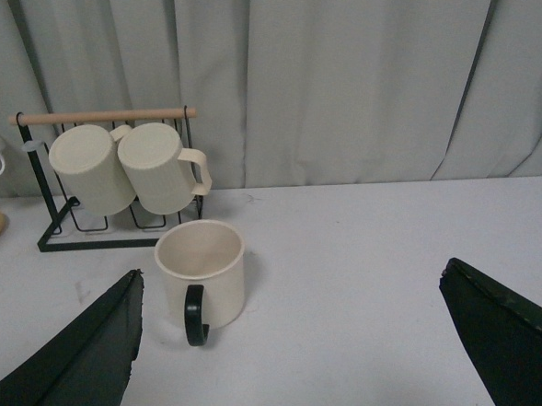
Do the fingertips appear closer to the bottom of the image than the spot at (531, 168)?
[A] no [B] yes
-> B
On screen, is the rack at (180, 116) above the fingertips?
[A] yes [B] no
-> A
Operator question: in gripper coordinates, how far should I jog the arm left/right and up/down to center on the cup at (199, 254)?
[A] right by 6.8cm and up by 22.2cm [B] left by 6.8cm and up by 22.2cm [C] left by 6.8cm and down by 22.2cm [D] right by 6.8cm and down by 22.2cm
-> C
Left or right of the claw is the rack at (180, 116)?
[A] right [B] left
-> B
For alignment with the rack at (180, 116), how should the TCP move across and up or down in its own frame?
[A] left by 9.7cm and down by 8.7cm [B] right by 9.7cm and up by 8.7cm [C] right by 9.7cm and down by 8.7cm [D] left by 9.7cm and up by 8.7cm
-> A
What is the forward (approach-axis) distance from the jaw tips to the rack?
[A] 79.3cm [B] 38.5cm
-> B
